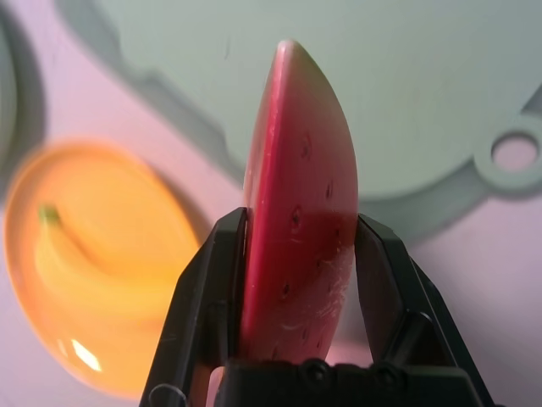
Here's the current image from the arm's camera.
[request] Checking: how far is point (381, 293) from my camera right now? A rough figure will do.
[reply] Maybe 9 cm.
[request] Looking at this photo, what's the depth of point (180, 187)? A rough figure will do.
[reply] Close to 23 cm.
[request] Which sits closer to the camera, point (29, 211) or point (168, 34), in this frame?
[reply] Pretty sure it's point (168, 34).
